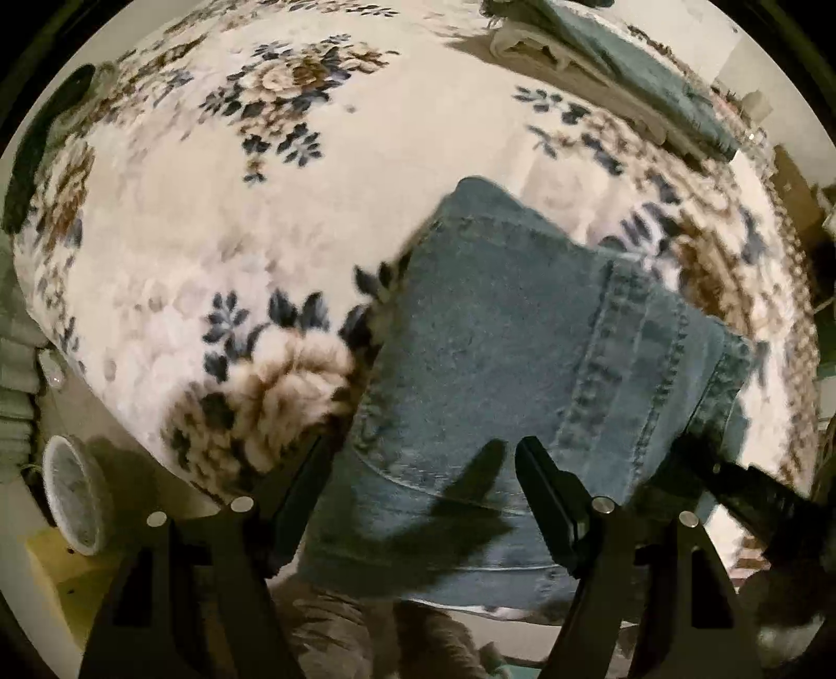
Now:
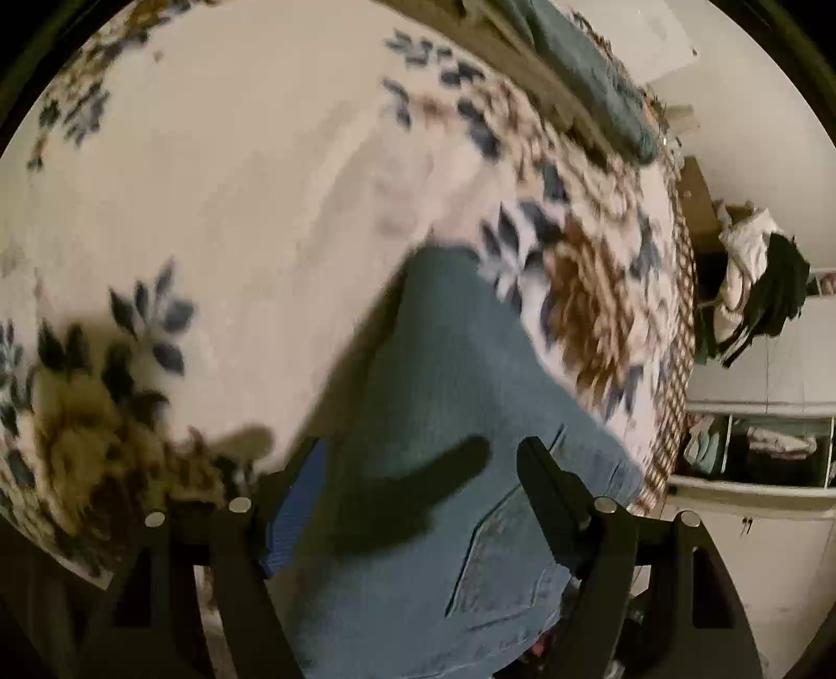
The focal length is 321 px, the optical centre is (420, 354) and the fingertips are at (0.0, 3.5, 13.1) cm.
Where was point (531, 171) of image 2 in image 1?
[645, 180]
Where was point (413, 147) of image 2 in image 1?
[563, 171]
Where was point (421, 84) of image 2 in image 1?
[552, 125]
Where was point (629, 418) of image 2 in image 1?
[763, 392]
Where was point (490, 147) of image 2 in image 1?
[613, 166]
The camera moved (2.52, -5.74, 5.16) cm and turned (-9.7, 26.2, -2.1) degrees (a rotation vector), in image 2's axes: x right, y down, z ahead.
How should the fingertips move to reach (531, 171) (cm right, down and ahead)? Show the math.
Match in image 1: (645, 180)
Lens distortion: too large to triangulate
Depth by eye ≈ 19.8 cm
Right of the camera ≈ 8.1 cm
Down from the camera ≈ -13.5 cm
From the fingertips = (right, down, depth) - fingertips = (8.1, -13.5, 19.8) - (0.0, 3.5, 13.1) = (8.1, -17.0, 6.7) cm
If I closed now, would that point be between the fingertips? no
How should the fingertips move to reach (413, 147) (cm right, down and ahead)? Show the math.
Match in image 1: (563, 171)
Lens distortion: too large to triangulate
Depth by eye ≈ 14.9 cm
Right of the camera ≈ -0.4 cm
Down from the camera ≈ -11.3 cm
From the fingertips = (right, down, depth) - fingertips = (-0.4, -11.3, 14.9) - (0.0, 3.5, 13.1) = (-0.4, -14.8, 1.8) cm
If I closed now, would that point be between the fingertips? no
